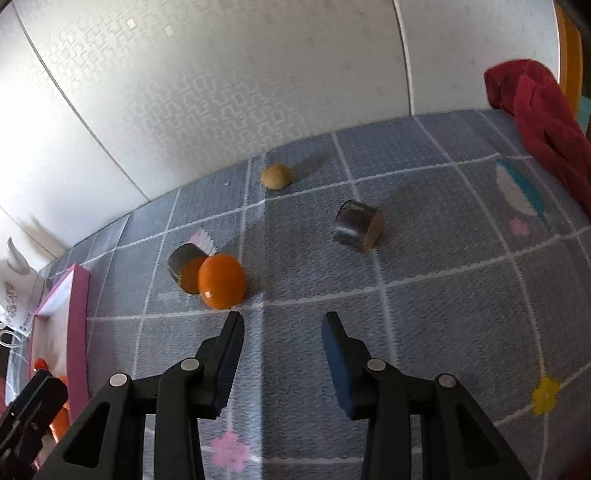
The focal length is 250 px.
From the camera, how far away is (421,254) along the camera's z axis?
0.156 m

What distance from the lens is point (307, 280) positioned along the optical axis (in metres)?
0.172

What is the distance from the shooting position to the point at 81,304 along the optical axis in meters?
0.226

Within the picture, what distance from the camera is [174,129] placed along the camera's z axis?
0.833 feet

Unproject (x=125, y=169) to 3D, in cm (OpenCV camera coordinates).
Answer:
(-24.2, -10.6, 28.3)

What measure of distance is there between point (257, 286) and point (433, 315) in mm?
125

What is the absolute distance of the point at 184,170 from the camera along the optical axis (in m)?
0.304

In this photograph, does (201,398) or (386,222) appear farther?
(386,222)

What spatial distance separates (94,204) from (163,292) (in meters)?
0.266

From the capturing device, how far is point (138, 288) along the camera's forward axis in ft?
0.726

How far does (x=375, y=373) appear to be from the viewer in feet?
0.241

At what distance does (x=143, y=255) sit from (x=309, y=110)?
0.853ft

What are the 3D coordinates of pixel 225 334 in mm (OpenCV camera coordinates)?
(-30, 40, 96)

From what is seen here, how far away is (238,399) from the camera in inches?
5.20

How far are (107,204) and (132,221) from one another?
0.078 m

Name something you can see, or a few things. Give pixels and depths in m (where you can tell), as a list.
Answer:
- small tan round fruit (276, 176): 0.226 m
- orange fruit (222, 280): 0.160 m
- shiny cylinder (186, 261): 0.174 m
- red cloth (546, 126)

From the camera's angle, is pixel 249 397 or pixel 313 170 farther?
pixel 313 170

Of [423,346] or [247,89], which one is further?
[247,89]
